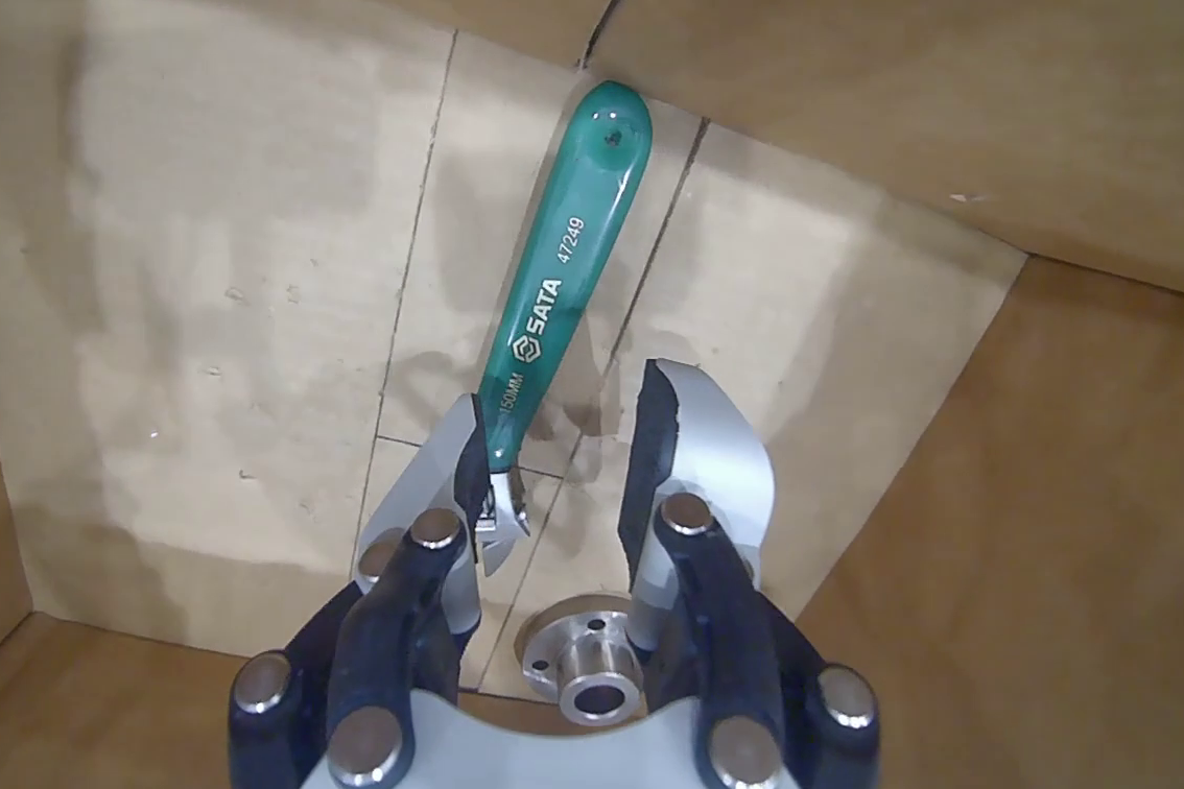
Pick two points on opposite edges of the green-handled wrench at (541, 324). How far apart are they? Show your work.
True size ≈ 1.9 cm
Opposite edges: (503, 312), (573, 335)
Apparent size = √((573 − 503)² + (335 − 312)²) = 74 px
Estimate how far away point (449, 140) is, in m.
0.119
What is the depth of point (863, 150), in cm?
9.6
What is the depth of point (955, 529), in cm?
14.3
